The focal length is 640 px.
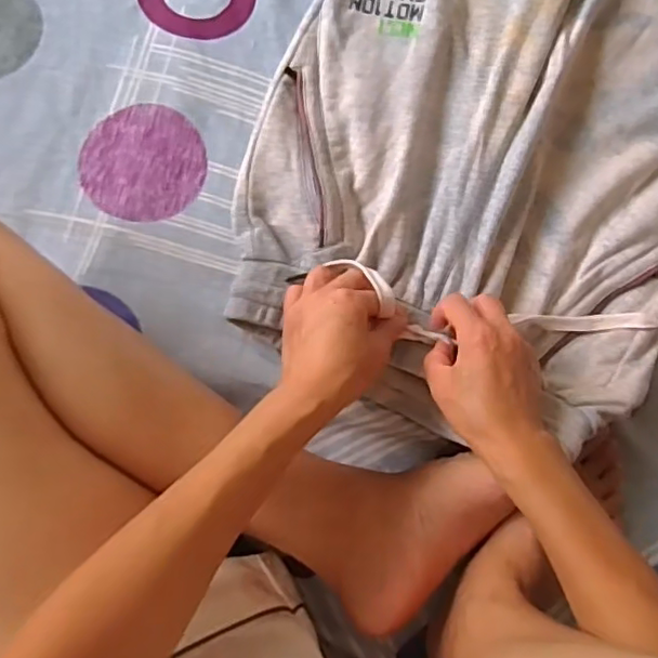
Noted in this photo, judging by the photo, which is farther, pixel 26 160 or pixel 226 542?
pixel 26 160

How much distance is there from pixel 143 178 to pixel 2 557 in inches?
10.44

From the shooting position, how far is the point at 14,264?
39.9 cm

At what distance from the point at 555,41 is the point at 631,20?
3.38 inches

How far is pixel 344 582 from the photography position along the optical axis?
1.456 ft

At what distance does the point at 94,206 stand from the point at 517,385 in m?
0.342

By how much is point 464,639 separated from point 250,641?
0.422 ft

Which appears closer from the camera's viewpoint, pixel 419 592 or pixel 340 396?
pixel 340 396

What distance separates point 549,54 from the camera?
465 millimetres

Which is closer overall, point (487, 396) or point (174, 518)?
point (174, 518)

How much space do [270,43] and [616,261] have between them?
0.330 m

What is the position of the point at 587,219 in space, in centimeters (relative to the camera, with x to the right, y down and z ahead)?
(20.6, -8.7, 47.8)

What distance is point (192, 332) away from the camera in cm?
50.4

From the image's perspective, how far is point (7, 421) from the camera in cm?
38.1

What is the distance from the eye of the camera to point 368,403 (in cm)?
49.1

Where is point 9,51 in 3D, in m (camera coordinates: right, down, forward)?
(-0.249, -0.220, 0.509)

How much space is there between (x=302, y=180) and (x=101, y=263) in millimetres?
163

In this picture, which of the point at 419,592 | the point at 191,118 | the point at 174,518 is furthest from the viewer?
the point at 191,118

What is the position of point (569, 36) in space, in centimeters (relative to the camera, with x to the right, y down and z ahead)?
(19.4, -23.6, 46.6)

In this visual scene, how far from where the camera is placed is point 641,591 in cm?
33.9

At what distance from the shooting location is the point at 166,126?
502 mm

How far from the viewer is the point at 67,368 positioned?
39.7cm

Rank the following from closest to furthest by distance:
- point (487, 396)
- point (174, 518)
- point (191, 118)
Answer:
point (174, 518) < point (487, 396) < point (191, 118)
